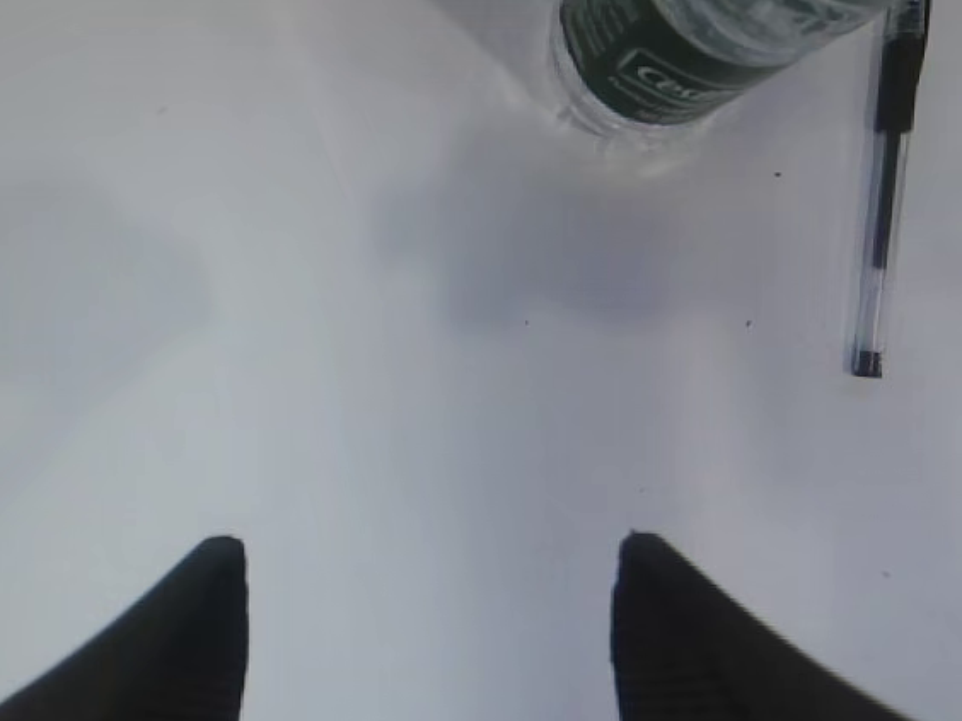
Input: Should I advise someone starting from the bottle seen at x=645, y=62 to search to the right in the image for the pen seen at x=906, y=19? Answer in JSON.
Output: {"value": "yes"}
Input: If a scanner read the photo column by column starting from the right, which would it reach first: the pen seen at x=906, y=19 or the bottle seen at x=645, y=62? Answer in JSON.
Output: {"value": "the pen"}
